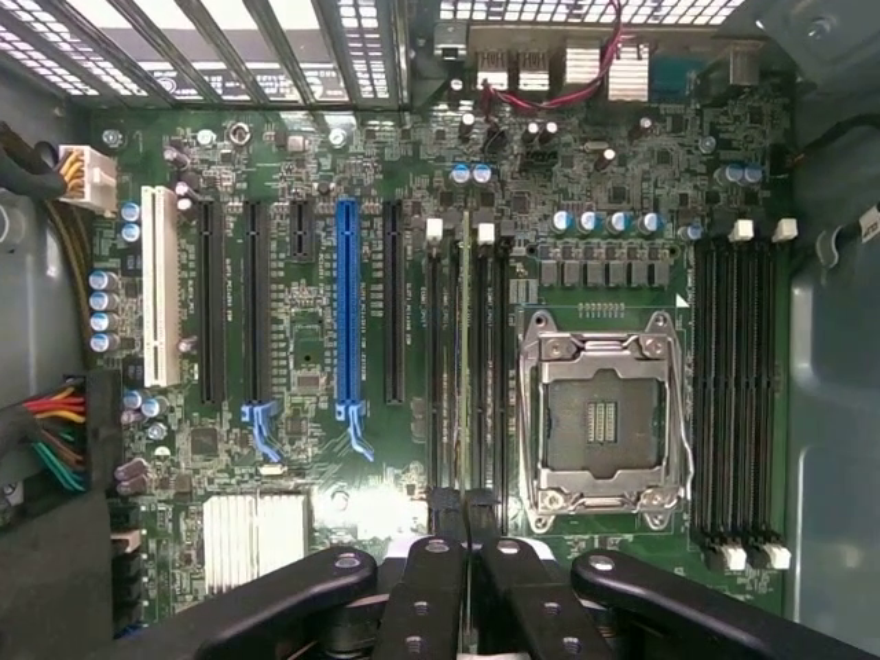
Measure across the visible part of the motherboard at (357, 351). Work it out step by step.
True size ≈ 31.7 cm
Endpoints: (98, 355), (784, 346)
Size in the image = √((784 - 98)² + (355 - 346)²) = 686 px
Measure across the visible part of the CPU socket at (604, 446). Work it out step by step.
True size ≈ 8.3 cm
Endpoints: (601, 332), (607, 512)
Size in the image = √((607 - 601)² + (512 - 332)²) = 180 px
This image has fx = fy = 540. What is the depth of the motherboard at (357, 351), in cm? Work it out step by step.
Distance = focal length × true size / size in the image = 540 × 31.7 / 686 = 25.0 cm
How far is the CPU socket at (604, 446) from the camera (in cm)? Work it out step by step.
Distance = focal length × true size / size in the image = 540 × 8.3 / 180 = 24.9 cm
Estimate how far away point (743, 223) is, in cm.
23.3
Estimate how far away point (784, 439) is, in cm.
25.6
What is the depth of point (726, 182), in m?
0.249
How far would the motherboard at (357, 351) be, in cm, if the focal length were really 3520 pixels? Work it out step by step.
Distance = focal length × true size / size in the image = 3520 × 31.7 / 686 = 162.7 cm
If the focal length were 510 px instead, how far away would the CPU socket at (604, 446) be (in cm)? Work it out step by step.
Distance = focal length × true size / size in the image = 510 × 8.3 / 180 = 23.5 cm
